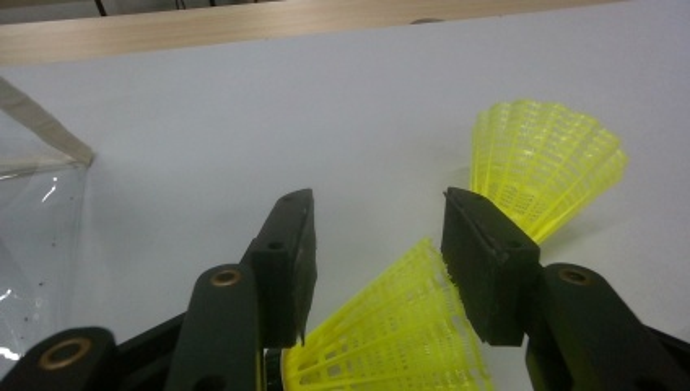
Can you tell how far the spot at (248, 57) is from the camera? Tell me briefly.
That's 25.0 cm.
the depth at the spot at (459, 101)? Tell me briefly.
About 23.1 cm from the camera.
distance camera the spot at (661, 290)
Tell me briefly.
Around 15.9 cm.
The spot at (459, 101) to the spot at (218, 176), how far? Tell me briefly.
Estimated: 15.7 cm.
How far does the spot at (615, 189) lie from the point of view of this shot? Tell me briefly.
Somewhere near 19.3 cm.
If I'm looking through this camera, how far away is the spot at (2, 157)? Tell me briefly.
It's about 18.2 cm away.
